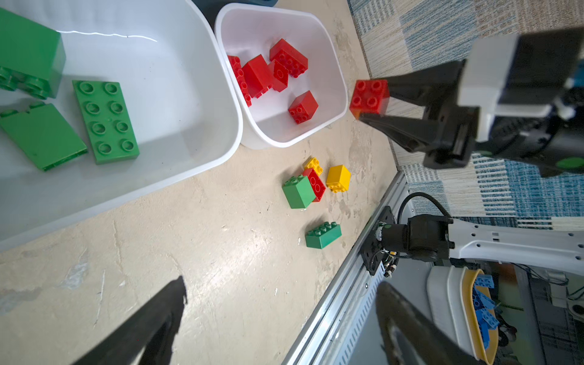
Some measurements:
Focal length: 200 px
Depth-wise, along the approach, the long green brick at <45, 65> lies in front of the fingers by 107 millimetres.
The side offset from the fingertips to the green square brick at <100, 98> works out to 154 millimetres to the left.
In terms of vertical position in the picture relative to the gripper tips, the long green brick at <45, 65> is further up.
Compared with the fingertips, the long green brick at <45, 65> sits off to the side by 170 millimetres to the left.
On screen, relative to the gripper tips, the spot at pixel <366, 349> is lower.
